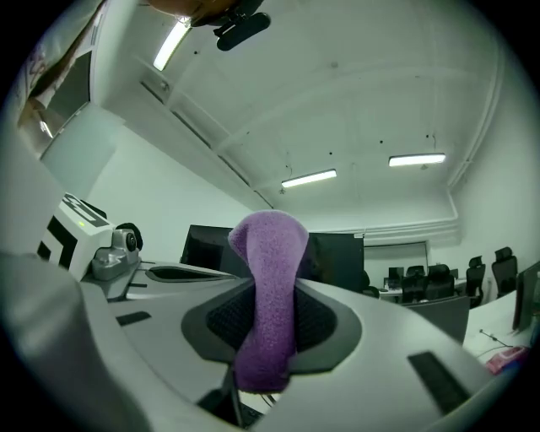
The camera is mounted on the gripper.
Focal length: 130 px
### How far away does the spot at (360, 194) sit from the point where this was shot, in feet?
10.1 feet

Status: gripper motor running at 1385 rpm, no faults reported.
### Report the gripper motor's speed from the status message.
The gripper motor is running at 1385 rpm.

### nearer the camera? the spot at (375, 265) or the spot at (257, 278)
the spot at (257, 278)

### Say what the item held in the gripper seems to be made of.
It seems to be made of a soft, fuzzy fabric.

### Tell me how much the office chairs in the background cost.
I can't tell the chairs' price from this photo.

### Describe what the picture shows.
A fisheye view shows a gripper holding a soft purple item in a white-walled office with dark monitors, black chairs and ceiling lights.

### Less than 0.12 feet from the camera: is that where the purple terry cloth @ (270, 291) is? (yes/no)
no

